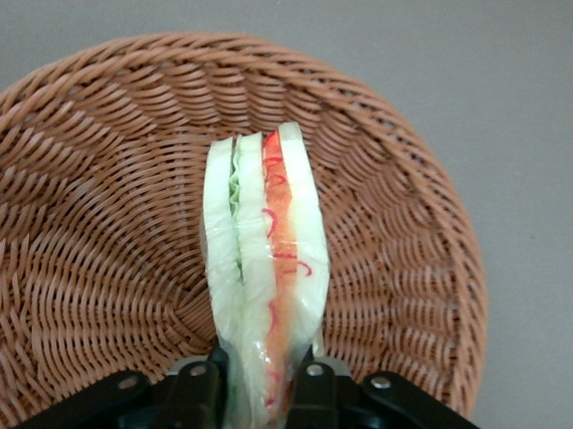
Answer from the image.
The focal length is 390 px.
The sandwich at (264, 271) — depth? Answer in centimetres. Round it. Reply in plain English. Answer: The camera is separated from the sandwich at (264, 271) by 14 centimetres.
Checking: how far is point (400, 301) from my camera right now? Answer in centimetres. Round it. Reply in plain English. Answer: The depth of point (400, 301) is 23 centimetres.
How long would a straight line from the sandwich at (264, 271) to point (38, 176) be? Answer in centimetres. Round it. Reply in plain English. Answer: The real-world distance between the sandwich at (264, 271) and point (38, 176) is approximately 15 centimetres.
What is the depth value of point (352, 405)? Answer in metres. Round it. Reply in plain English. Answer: Point (352, 405) sits 0.11 metres from the camera.
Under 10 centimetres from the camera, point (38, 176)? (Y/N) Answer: N
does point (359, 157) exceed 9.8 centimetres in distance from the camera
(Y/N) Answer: Y
